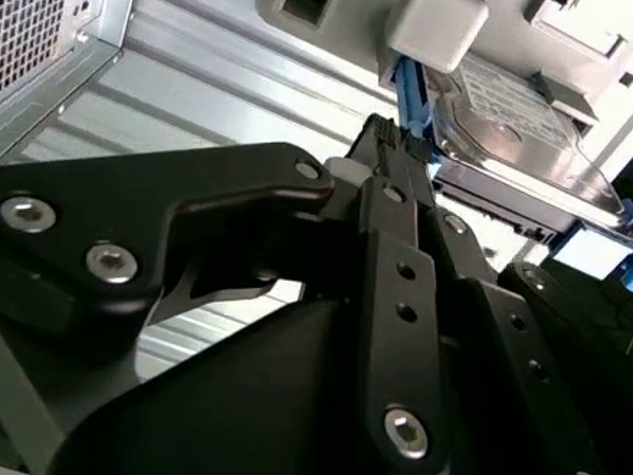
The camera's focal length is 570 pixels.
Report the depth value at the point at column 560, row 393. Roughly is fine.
Depth: 8 cm.
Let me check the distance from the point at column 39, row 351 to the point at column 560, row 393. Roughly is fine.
It comes to 7 cm.
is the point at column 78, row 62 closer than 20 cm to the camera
No
